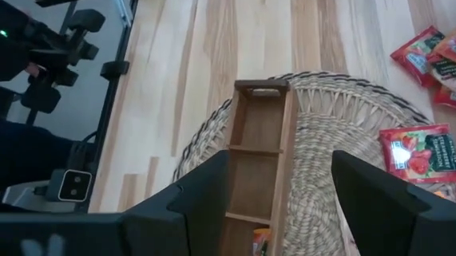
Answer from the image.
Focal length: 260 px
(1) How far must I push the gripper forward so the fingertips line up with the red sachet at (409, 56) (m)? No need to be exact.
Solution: 0.26 meters
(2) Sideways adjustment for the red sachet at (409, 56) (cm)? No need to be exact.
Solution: right 20 centimeters
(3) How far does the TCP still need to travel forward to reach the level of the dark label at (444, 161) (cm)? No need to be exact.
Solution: 16 centimeters
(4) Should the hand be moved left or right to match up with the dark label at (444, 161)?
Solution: right
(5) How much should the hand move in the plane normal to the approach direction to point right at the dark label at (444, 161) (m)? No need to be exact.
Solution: right 0.20 meters, down 0.10 meters
